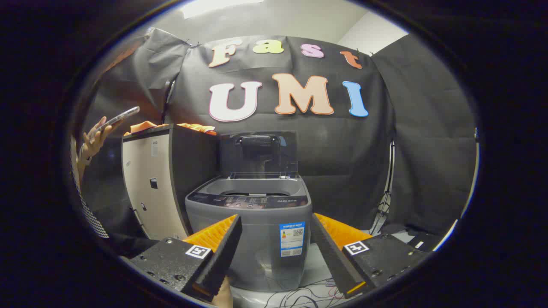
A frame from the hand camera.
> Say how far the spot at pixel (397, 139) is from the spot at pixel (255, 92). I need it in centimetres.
About 89.0 centimetres
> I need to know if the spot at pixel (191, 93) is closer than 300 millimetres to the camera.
No
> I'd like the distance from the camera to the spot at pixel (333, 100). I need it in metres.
About 0.647 metres
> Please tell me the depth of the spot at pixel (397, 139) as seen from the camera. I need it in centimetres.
About 63.3 centimetres
